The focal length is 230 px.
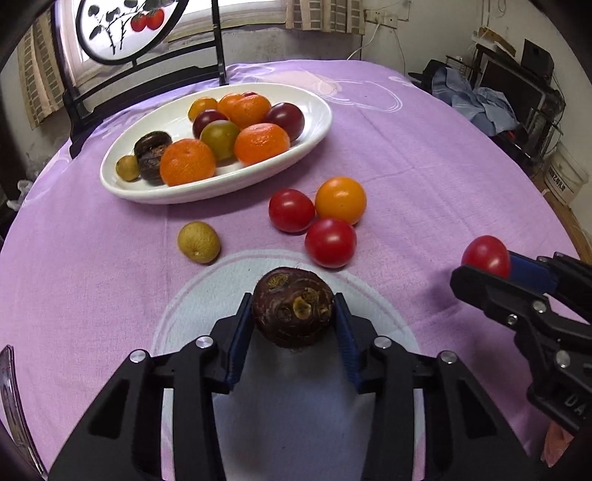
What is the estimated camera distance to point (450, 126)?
0.267 metres

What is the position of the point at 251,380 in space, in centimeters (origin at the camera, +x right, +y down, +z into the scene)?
(-2.1, 7.1, 10.1)

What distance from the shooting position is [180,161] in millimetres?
142

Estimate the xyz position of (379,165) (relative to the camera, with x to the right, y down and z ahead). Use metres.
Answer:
(0.084, -0.076, 0.202)

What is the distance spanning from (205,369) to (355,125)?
0.280 metres

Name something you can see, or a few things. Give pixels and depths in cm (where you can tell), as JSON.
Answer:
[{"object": "dark brown water chestnut", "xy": [293, 306]}, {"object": "white oval plate", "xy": [155, 185]}, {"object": "small yellow-green fruit", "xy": [198, 242], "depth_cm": 12.7}, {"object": "orange tomato", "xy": [340, 200], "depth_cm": 13.6}]

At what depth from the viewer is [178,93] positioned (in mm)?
347

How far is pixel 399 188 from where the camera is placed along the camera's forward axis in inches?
7.23

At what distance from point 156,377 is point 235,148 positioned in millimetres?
160

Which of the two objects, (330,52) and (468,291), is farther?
(330,52)

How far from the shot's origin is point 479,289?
0.075m

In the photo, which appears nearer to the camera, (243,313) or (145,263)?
(243,313)

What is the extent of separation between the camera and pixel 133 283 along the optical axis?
13.1 centimetres

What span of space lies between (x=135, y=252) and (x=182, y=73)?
1.261 ft

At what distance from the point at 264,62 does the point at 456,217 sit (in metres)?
1.057

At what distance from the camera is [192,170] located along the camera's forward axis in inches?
5.75

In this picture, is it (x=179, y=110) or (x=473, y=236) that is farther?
(x=179, y=110)

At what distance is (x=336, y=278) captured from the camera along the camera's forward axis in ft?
0.445
